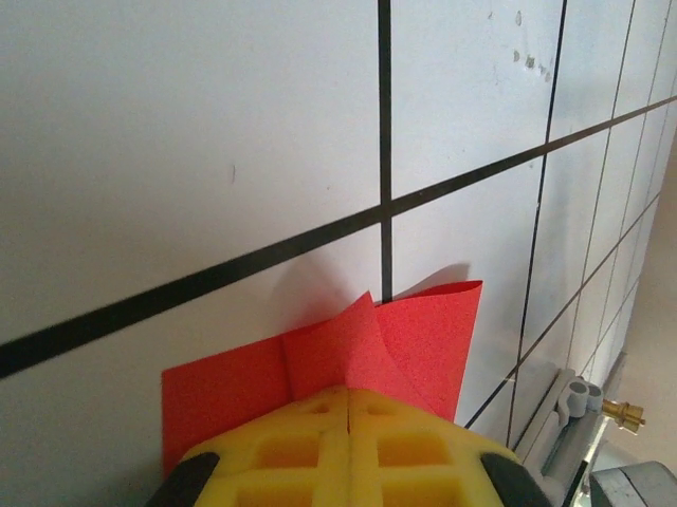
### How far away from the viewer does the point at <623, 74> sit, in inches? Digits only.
9

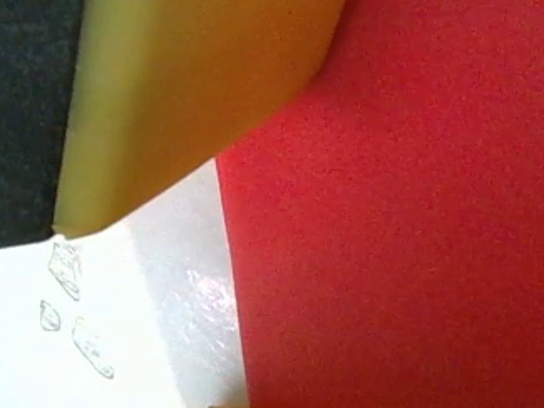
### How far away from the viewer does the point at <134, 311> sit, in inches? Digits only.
4

